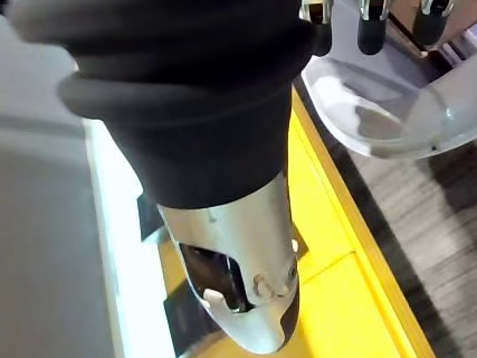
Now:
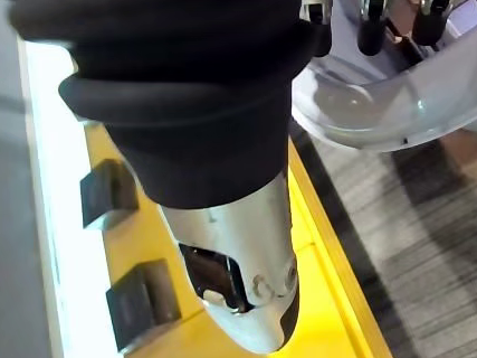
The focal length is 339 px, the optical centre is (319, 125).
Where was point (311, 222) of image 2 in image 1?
[350, 231]
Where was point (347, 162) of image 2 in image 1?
[384, 171]
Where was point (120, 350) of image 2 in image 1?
[177, 357]
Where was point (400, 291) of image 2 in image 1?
[446, 300]
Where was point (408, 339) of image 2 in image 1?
[457, 349]
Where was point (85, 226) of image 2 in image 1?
[143, 240]
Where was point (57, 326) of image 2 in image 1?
[119, 334]
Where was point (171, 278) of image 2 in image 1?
hidden
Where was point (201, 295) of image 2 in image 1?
on the gripper
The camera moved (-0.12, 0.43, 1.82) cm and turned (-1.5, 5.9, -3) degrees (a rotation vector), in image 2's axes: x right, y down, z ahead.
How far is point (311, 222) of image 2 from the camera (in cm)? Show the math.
Same point in image 1: (350, 231)
Lens distortion: small
With the camera's turn undone = (350, 231) rotated by (1.5, -5.9, 3) degrees = (310, 222)
Disparity in x = 310 - 311 = -1 px, too small to triangulate
Estimated depth ≈ 48.9 cm
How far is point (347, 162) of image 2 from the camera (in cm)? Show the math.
Same point in image 1: (384, 171)
Lens distortion: small
With the camera's turn undone = (384, 171) rotated by (1.5, -5.9, 3) degrees = (346, 164)
Disparity in y = 164 - 162 = 2 px, too small to triangulate
Estimated depth ≈ 70.9 cm
